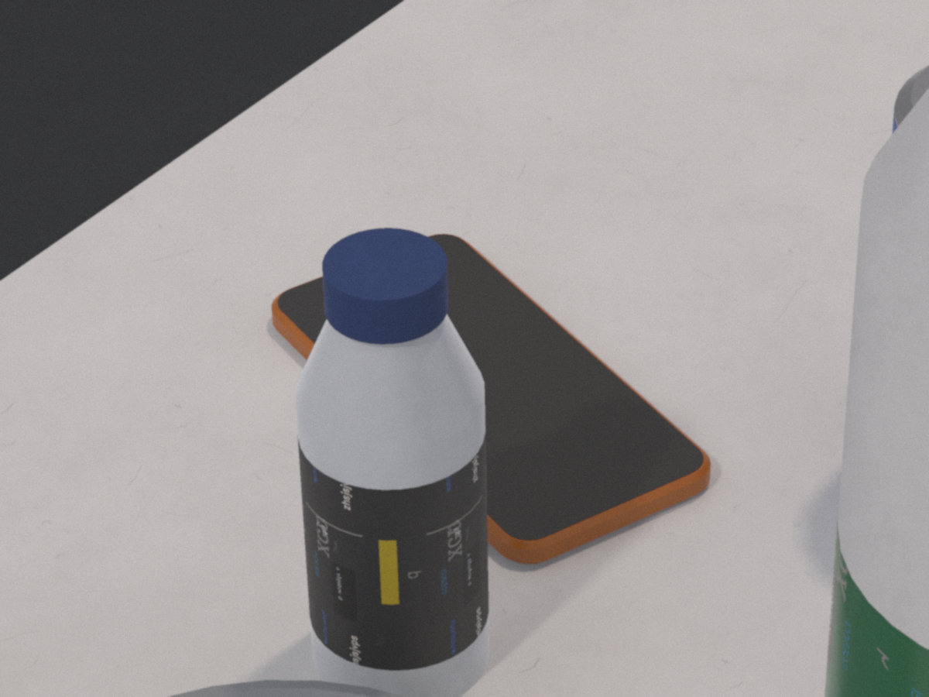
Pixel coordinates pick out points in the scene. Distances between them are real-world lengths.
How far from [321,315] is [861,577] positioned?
1.147ft

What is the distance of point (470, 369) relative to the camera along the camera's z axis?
0.736 metres

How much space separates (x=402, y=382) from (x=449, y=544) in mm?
50

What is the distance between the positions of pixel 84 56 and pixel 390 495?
7.045 ft

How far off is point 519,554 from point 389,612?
2.85 inches

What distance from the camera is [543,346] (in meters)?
0.888

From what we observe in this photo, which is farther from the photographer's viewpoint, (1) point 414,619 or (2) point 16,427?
(2) point 16,427

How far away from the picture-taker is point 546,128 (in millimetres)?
997

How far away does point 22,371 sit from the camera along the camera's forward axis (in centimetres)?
89.6

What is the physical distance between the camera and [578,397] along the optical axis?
86.8cm

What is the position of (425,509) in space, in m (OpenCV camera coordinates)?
(-0.010, 0.040, 0.738)

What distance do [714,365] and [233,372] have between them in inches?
5.62

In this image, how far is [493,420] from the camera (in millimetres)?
860

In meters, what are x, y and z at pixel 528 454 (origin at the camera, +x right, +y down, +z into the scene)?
(0.018, 0.030, 0.848)

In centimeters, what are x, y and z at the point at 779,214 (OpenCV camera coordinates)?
(10.0, -4.3, 95.5)

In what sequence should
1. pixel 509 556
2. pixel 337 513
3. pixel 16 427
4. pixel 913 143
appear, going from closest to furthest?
pixel 913 143 → pixel 337 513 → pixel 509 556 → pixel 16 427

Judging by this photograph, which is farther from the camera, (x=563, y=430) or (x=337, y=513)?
(x=563, y=430)

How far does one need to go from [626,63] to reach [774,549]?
0.256 m

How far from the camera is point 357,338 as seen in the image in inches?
28.21

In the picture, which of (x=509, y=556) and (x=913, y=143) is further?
(x=509, y=556)

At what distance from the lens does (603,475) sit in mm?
840

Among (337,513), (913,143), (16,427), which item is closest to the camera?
(913,143)

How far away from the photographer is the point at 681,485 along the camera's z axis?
0.837 metres
